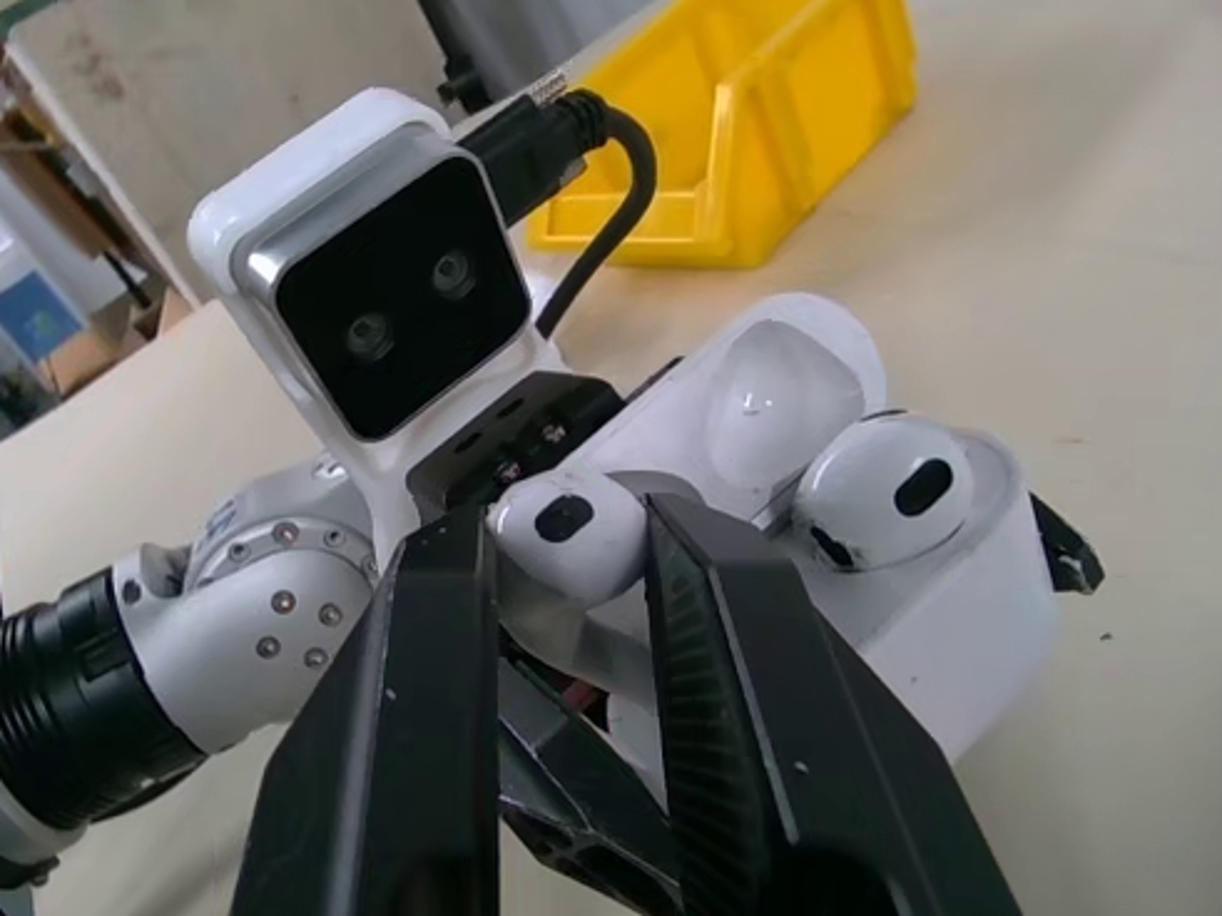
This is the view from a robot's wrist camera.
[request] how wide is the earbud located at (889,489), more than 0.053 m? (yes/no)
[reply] No.
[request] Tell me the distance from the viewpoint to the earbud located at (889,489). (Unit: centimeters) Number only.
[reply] 11.7
